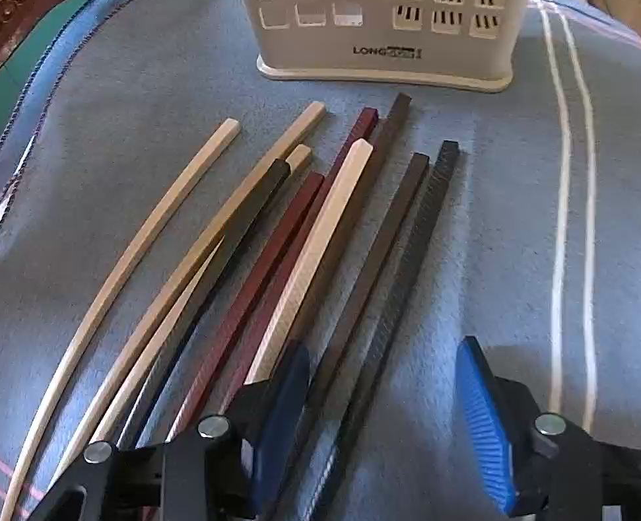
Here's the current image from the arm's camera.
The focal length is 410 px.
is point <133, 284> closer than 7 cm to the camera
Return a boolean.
False

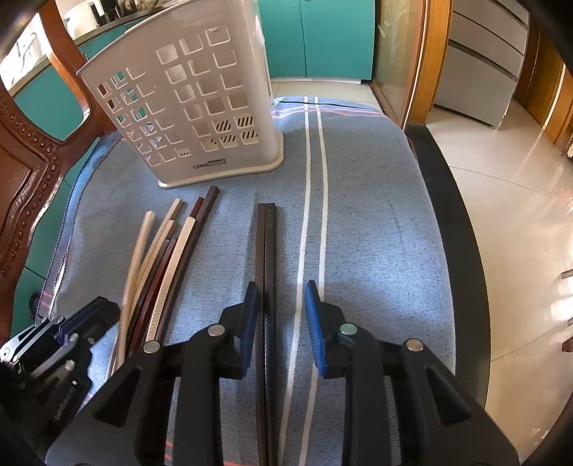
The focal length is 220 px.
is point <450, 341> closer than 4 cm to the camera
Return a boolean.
False

